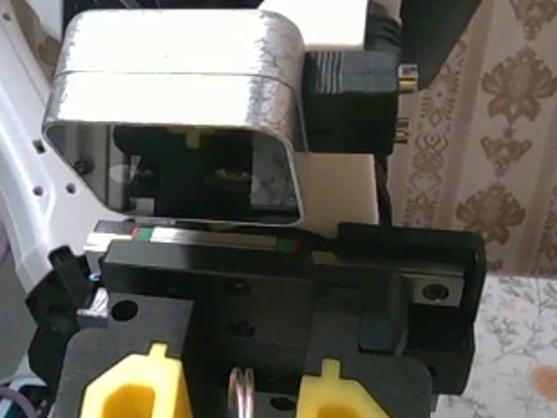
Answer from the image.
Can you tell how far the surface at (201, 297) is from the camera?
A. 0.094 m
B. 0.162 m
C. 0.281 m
B.
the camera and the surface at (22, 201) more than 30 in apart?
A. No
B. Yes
A.
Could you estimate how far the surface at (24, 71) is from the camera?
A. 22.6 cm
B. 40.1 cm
B.
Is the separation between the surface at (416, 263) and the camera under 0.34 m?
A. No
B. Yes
B.
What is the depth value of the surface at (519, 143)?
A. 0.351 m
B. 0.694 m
B.
